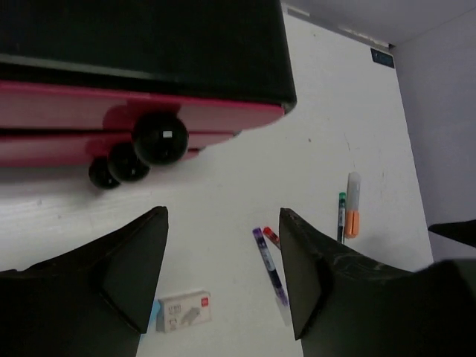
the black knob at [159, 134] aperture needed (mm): 29
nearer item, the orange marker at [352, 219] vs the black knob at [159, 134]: black knob
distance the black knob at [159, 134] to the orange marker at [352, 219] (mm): 433
